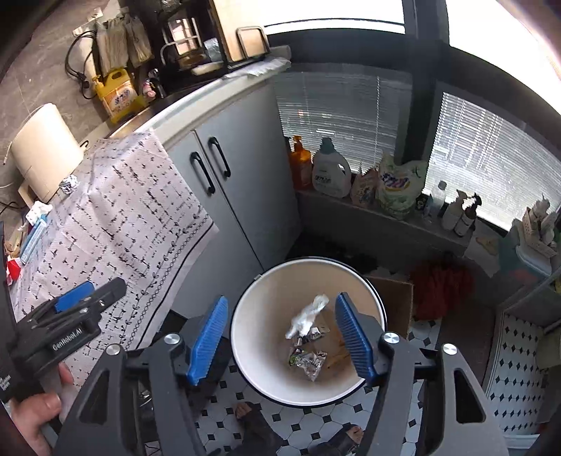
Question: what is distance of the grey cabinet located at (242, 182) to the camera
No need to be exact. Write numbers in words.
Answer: Six hundred five millimetres.

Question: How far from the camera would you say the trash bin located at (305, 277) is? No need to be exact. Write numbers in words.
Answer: Three hundred ninety-nine millimetres.

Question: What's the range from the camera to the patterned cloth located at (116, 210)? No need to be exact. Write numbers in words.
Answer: Two hundred eighty-nine millimetres.

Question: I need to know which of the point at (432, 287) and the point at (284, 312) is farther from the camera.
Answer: The point at (432, 287).

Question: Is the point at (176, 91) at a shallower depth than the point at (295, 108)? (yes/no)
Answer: Yes.

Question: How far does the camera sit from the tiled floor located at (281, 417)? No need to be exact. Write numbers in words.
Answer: Seven hundred fifteen millimetres.

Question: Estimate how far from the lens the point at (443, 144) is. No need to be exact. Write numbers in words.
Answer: Five hundred twenty-two millimetres.

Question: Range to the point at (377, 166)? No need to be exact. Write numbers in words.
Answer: Seven hundred forty-eight millimetres.

